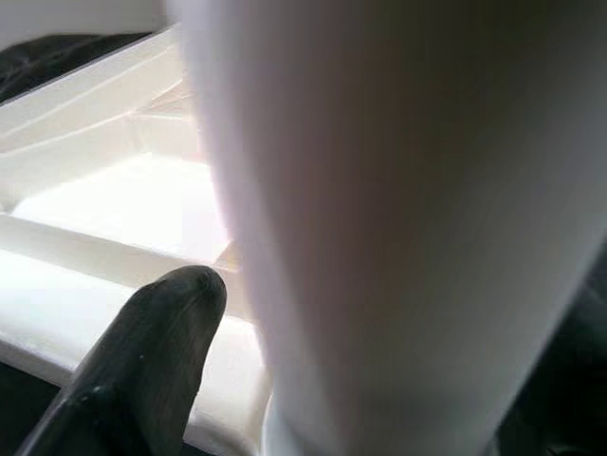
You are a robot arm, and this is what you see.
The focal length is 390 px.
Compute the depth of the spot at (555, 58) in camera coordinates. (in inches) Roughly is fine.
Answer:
3 in or so.
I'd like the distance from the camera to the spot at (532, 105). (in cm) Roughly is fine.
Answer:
8 cm or so.
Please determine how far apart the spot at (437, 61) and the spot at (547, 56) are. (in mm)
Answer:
26 mm or so.
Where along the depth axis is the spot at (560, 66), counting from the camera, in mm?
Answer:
Its depth is about 83 mm.
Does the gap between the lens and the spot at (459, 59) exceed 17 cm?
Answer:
Nope
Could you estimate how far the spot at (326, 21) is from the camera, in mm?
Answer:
Approximately 83 mm.
